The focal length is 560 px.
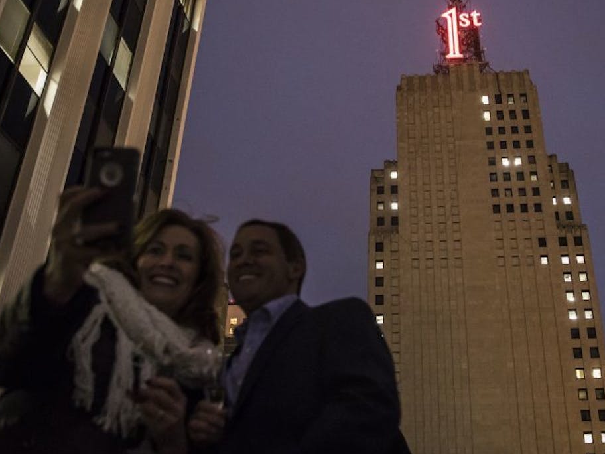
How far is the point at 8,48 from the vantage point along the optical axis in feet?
47.7

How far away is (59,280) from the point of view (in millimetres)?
2018

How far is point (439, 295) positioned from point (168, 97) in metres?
41.7

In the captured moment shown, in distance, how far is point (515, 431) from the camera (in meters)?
49.7

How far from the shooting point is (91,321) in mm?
2088

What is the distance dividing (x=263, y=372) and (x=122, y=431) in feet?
1.84

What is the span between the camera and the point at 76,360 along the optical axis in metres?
2.05

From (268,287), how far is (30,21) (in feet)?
50.1

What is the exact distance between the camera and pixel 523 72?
7173 cm

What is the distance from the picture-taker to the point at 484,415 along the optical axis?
51.1 m

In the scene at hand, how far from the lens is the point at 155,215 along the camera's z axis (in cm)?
266

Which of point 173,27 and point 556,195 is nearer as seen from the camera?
point 173,27

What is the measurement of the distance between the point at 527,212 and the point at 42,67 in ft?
184

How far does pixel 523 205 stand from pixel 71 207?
65.5 metres

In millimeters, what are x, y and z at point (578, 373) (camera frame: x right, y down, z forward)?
(27518, 14584, 52700)

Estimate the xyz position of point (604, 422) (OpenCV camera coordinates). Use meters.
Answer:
(28.75, 18.62, 49.97)

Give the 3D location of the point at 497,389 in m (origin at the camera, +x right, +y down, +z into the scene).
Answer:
(18.90, 15.82, 52.10)

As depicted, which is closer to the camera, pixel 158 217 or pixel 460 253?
pixel 158 217

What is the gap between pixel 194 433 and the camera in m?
2.16

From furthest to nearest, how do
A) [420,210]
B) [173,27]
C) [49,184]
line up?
[420,210] → [173,27] → [49,184]

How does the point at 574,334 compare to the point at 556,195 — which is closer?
the point at 574,334

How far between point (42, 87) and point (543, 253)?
180ft

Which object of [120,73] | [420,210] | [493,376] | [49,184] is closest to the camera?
[49,184]
